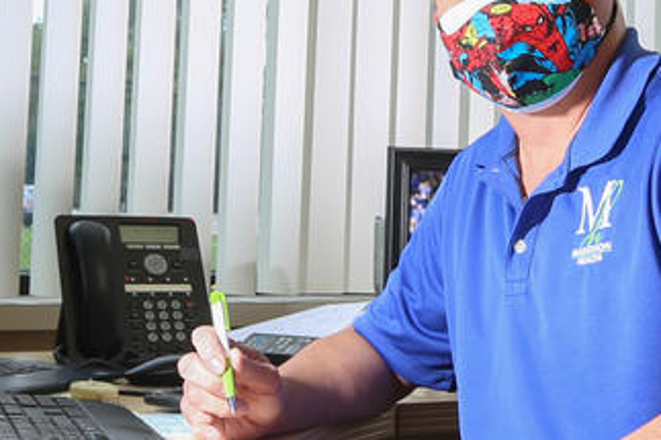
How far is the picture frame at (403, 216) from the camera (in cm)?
206.1
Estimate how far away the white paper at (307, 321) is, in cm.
190.7
